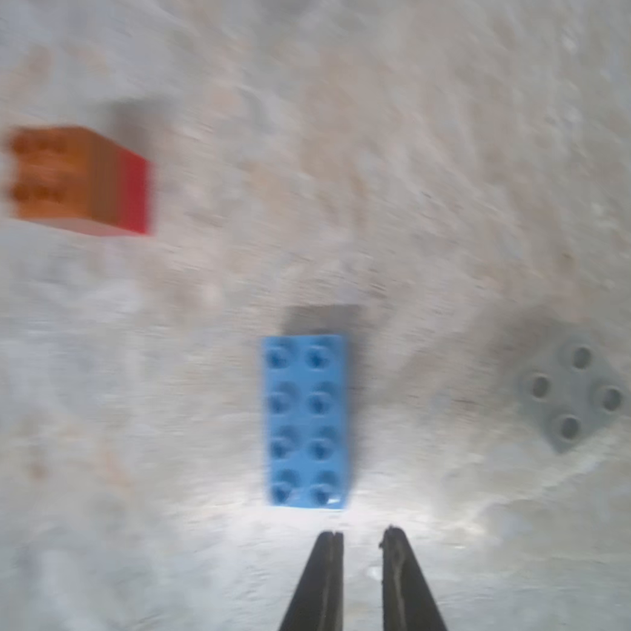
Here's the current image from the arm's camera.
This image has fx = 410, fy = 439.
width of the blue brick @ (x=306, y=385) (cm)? About 3.2 cm, judging by the image.
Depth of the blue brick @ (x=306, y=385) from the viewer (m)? It's 0.158 m away.
